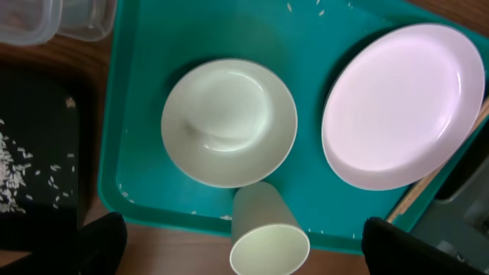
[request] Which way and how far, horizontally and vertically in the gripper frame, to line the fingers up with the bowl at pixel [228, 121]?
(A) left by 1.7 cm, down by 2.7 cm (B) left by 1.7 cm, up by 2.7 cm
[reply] A
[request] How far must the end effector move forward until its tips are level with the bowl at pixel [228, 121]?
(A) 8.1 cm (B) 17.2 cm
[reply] B
